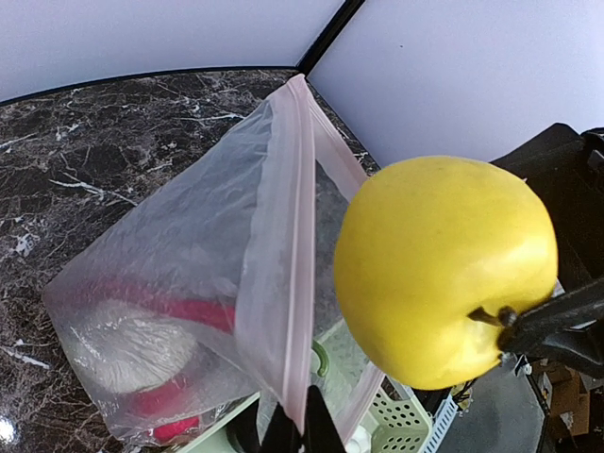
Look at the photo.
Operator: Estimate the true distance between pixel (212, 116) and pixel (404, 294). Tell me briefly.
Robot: Somewhere around 532 mm.
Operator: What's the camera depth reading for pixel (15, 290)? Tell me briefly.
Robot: Maybe 254 mm.
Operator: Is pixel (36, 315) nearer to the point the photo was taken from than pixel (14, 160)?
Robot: yes
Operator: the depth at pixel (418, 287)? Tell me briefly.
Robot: 77 mm or so.
